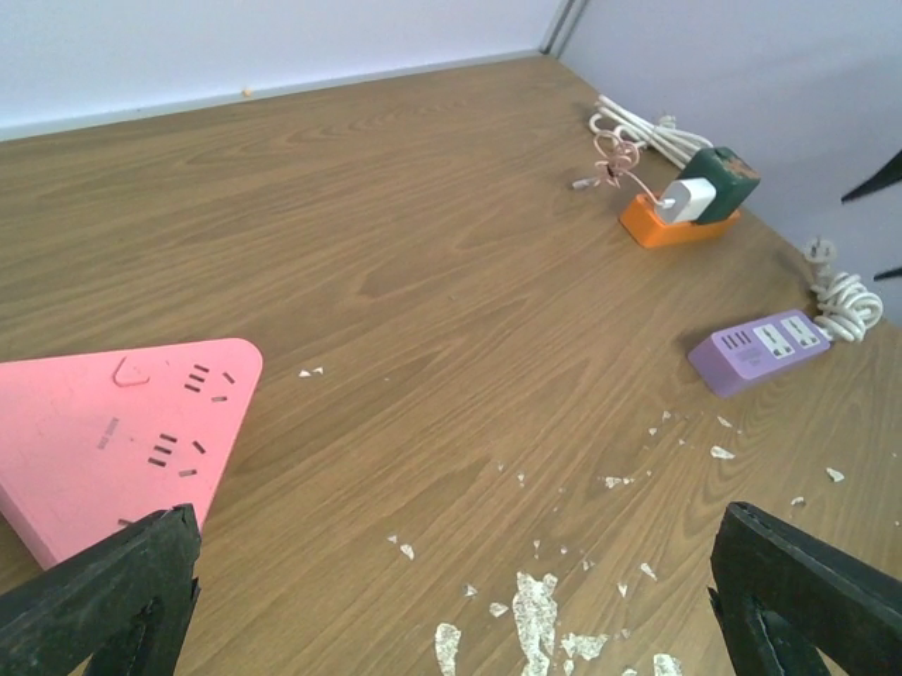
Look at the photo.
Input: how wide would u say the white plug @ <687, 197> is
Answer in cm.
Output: Something like 5.5 centimeters.
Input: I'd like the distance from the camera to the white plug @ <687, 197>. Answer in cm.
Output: The depth is 52.9 centimeters.
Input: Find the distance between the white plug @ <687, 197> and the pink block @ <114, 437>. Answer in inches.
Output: Roughly 19.9 inches.
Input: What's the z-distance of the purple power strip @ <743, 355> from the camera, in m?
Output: Estimated at 0.467 meters.
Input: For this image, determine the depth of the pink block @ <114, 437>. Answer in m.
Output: I'd estimate 0.246 meters.
